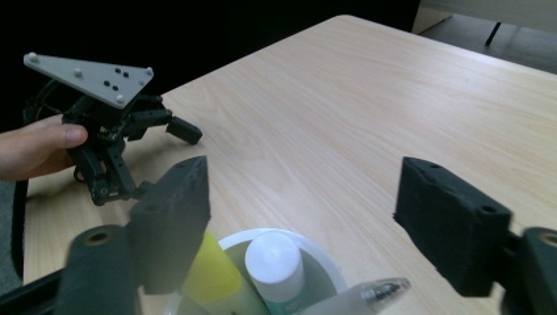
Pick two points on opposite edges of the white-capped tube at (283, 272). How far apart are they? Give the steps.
Actual size: about 2.4 cm
Opposite edges: (250, 276), (303, 270)
Size in pixels = sqrt((303 - 250)^2 + (276 - 270)^2) = 53 px
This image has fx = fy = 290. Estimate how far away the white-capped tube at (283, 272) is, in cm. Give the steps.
Depth = focal length * actual size / size in pixels = 290 * 2.4 / 53 = 13.1 cm
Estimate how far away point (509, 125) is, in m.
0.303
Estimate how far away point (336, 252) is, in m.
0.236
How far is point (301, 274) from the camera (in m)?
0.134
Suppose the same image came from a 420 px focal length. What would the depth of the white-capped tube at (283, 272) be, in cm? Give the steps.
Depth = focal length * actual size / size in pixels = 420 * 2.4 / 53 = 19.0 cm
